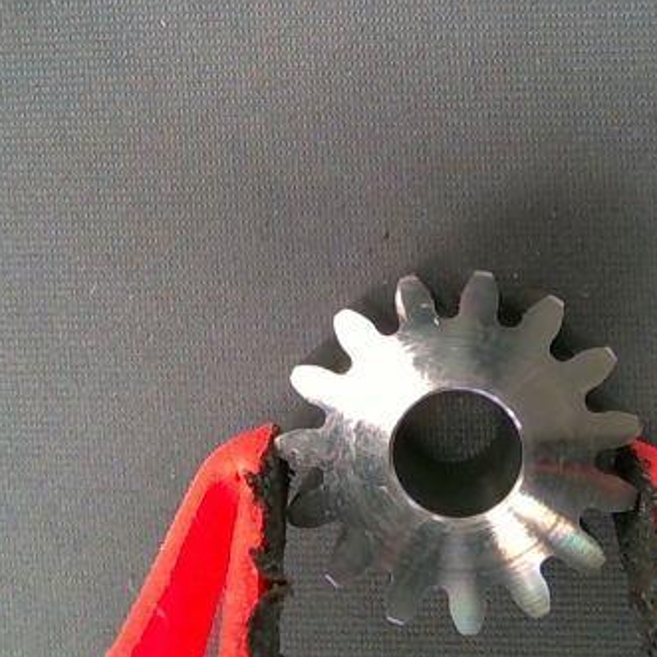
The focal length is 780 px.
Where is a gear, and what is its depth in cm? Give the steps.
Position in the image: (455, 526)
Opposite edges: (308, 479), (636, 419)
Size in the image = √((636 - 308)² + (479 - 419)²) = 333 px
True size ≈ 4.1 cm
Distance from the camera = focal length × true size / size in the image = 780 × 4.1 / 333 = 9.6 cm
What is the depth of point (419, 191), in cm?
11.1
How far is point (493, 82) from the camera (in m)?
0.110
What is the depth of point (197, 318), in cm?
11.3
